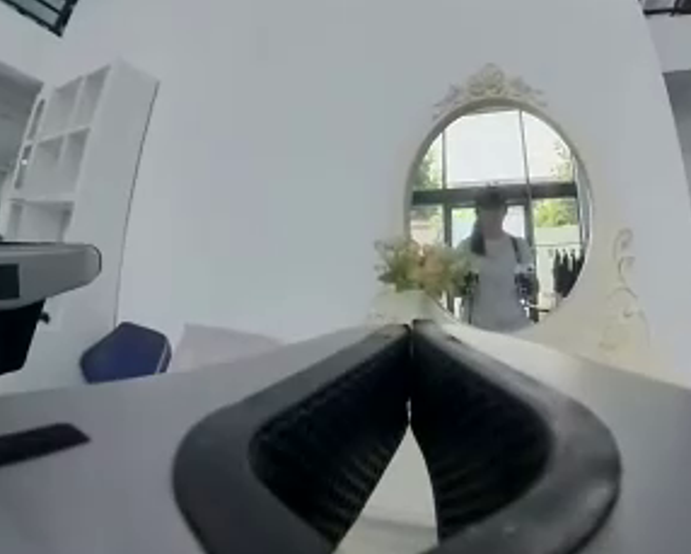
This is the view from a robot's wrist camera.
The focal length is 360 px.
**Question:** distance camera the spot at (424,293)
Give it in mm.
**Answer:** 810

**Question:** How far is the spot at (648,122) from where the picture was taken? Give it in mm.
**Answer:** 612

**Question:** From the camera's viewpoint, is the spot at (668,54) closer in than the spot at (259,272)?
**Answer:** no

**Question:** Has the spot at (489,49) got more than 2000 millimetres of space between it and the camera?
**Answer:** no

